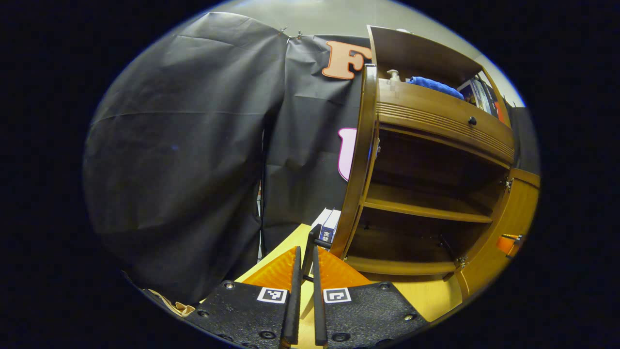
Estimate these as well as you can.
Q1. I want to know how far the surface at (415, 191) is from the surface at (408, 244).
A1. 10.8 in

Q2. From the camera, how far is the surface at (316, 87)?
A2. 24.9 in

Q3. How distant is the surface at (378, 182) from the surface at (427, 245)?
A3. 17.6 in

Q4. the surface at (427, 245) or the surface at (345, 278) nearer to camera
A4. The surface at (345, 278)

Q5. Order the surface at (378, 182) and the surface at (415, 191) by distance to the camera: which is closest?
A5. The surface at (415, 191)

